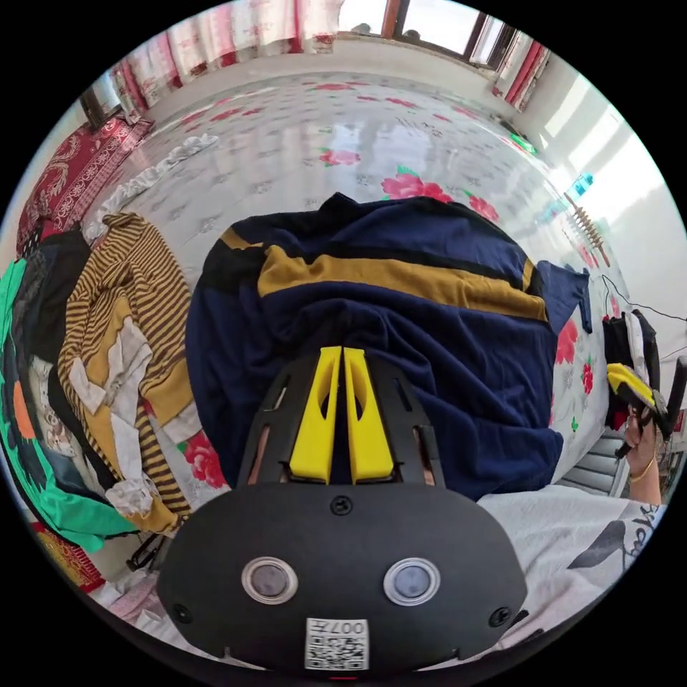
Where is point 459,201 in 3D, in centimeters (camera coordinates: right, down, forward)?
(23.4, -30.2, 30.7)

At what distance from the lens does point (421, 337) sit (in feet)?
0.712

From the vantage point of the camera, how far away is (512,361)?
24.5cm

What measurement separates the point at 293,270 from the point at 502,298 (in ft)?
1.001

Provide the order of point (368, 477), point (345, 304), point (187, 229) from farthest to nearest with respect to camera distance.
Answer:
point (187, 229)
point (345, 304)
point (368, 477)

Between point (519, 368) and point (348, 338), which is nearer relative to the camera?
point (348, 338)

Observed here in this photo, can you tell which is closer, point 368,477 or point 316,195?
point 368,477

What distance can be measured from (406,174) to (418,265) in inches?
9.77

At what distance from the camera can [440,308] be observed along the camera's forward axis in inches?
8.64

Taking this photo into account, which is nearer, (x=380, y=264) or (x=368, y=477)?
(x=368, y=477)

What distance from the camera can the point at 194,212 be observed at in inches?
10.60

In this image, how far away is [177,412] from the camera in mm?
198

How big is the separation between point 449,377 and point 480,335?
8.2cm

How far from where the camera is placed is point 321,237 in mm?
248

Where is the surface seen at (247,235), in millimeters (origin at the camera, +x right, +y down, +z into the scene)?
(-141, -163, 242)

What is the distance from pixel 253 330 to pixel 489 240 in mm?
415

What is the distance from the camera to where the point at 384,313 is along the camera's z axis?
8.30 inches

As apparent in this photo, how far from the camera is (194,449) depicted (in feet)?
0.666

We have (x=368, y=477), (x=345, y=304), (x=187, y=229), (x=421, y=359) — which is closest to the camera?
(x=368, y=477)

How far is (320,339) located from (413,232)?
221 mm

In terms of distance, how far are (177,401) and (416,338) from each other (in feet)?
1.007

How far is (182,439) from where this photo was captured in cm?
19.3

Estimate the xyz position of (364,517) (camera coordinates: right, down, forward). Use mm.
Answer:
(5, 45, 43)
